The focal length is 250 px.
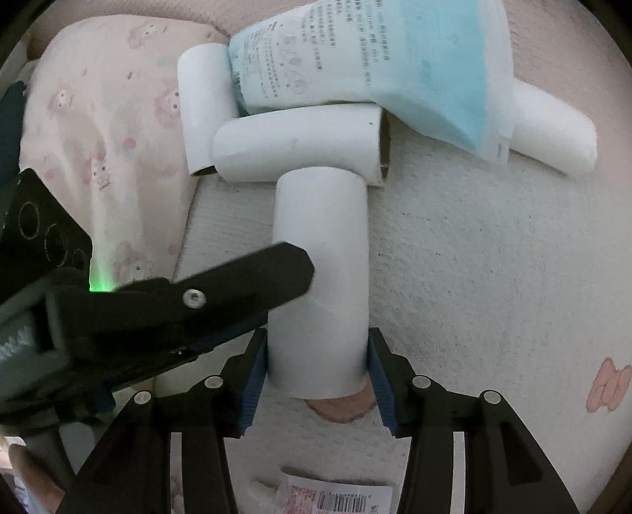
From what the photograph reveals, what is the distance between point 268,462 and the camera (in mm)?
113

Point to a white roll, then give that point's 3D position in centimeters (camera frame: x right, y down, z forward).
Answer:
(321,278), at (0.2, 0.8, 9.7)

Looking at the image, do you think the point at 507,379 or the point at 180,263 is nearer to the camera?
the point at 507,379

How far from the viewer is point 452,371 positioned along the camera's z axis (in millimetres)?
92

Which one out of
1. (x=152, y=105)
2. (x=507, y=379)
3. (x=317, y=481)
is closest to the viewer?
(x=507, y=379)

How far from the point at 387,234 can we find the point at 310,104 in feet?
0.246

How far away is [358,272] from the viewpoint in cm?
10.2

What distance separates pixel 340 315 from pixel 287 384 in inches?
1.45

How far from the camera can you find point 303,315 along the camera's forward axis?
9.6 centimetres

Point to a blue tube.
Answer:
(396, 62)

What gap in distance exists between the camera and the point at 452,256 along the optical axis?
104mm

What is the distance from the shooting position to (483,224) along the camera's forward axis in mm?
100

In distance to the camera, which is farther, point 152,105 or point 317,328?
point 152,105

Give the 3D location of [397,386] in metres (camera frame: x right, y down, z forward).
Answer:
(0.029, 0.045, 0.076)

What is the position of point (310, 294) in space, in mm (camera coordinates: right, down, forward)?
(-2, 14, 96)

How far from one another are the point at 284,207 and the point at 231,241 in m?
0.054

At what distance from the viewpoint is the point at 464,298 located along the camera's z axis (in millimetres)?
98

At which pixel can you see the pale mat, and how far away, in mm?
[497,278], 94 mm

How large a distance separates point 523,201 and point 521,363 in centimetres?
7.8

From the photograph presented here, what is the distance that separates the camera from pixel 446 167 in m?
0.111
